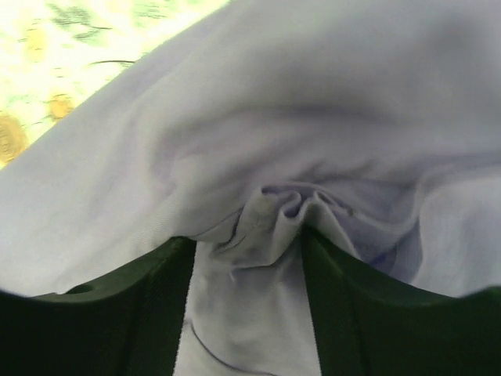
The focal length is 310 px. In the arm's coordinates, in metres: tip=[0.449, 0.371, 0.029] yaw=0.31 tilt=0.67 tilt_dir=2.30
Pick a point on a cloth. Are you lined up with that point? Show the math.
Cloth: pixel (341, 117)
Spot straight below the gripper: (247, 230)
Offset right in the picture ~ 0.040 m
Offset up in the picture ~ 0.055 m
Picture right, in the arm's axes = (cos(yaw), sin(yaw)) = (cos(0.31), sin(0.31)) = (0.952, 0.305)
Picture up, in the arm's axes = (-sin(yaw), cos(yaw)) = (-0.305, 0.952)
Move = offset right * picture right + offset up * picture up = 0.040 * (0.952, 0.305) + 0.055 * (-0.305, 0.952) = (0.021, 0.065) m
Target = tip + move = (0.449, 0.371) + (0.021, 0.065) = (0.470, 0.436) m
Length of the move = sqrt(0.021**2 + 0.065**2) = 0.068 m
Lined up (within 0.02 m)? 0.068 >= 0.02, so no
